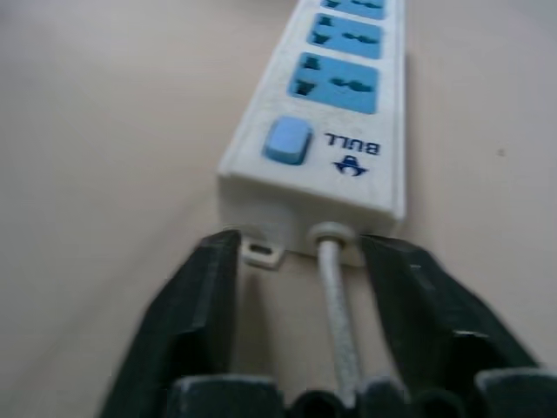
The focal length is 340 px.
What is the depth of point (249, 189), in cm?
10.4
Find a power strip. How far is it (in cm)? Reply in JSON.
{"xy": [314, 156], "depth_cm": 10.9}
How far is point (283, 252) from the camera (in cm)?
12.2
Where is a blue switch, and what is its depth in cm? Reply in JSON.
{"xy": [289, 138], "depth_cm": 10.8}
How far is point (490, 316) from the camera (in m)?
0.07
